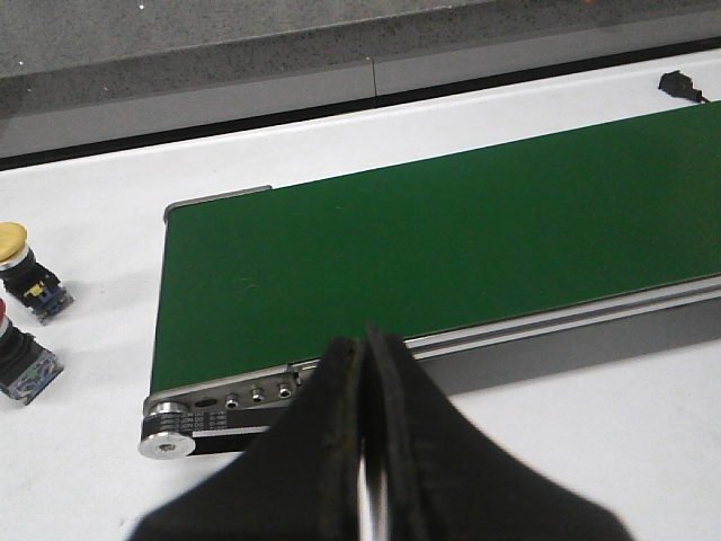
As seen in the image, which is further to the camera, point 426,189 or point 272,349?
point 426,189

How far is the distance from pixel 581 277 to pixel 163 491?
275 mm

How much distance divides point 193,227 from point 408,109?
11.14 inches

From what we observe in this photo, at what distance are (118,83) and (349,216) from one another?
299mm

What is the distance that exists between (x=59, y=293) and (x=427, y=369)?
0.939 ft

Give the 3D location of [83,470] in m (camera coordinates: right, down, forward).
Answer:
(-0.171, 0.138, 0.343)

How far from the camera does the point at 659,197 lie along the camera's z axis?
1.174 ft

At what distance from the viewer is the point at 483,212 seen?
365 mm

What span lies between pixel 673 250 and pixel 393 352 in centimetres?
28.4

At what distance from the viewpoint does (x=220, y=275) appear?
1.153 ft

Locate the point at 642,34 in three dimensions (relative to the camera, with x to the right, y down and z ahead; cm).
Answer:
(28.9, -21.7, 57.2)

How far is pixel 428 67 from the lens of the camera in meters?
0.563

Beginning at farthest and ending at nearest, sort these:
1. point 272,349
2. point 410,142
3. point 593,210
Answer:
point 410,142, point 593,210, point 272,349

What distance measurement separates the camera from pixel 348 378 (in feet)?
0.312

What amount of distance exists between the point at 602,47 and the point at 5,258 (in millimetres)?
573

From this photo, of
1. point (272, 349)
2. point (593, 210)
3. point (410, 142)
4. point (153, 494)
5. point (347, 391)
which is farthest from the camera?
point (410, 142)

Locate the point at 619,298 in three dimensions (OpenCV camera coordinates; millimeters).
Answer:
(144, 29, 311)

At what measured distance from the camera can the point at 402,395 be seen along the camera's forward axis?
3.45 inches

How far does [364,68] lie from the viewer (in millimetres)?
553

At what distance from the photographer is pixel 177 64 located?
0.520 meters

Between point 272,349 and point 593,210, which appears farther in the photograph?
point 593,210

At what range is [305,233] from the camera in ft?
1.213

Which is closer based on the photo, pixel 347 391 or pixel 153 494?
pixel 347 391
